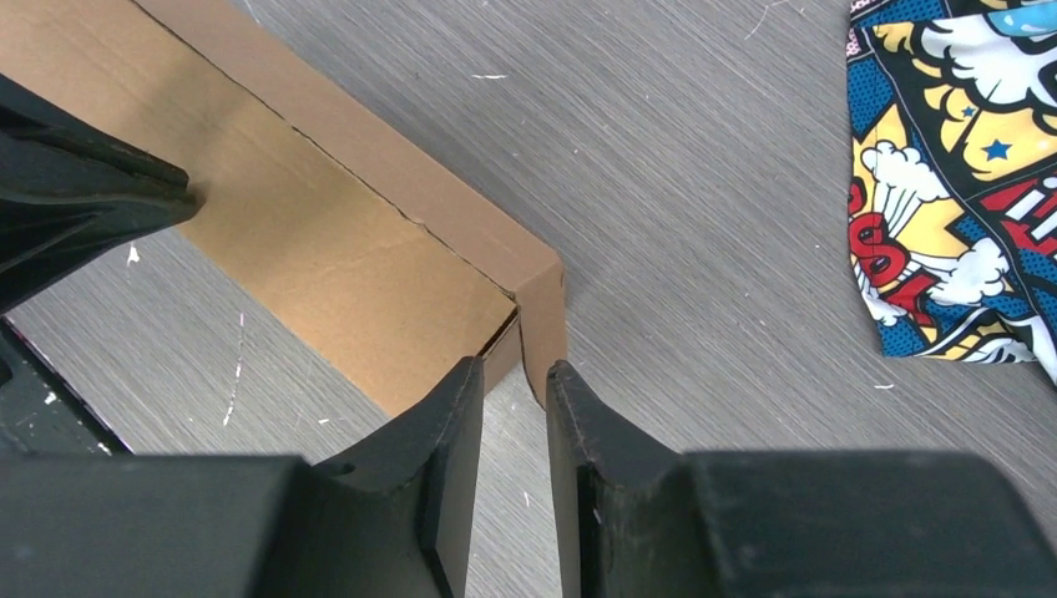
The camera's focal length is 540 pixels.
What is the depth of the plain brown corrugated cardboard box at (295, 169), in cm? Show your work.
True size ≈ 7.9 cm
Opposite edges: (221, 266), (350, 98)
Size in the image = √((350 − 221)² + (266 − 98)²) = 212 px
Distance = focal length × true size / size in the image = 540 × 7.9 / 212 = 20.1 cm
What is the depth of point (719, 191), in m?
0.370
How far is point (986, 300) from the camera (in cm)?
32.1
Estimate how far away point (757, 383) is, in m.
0.360
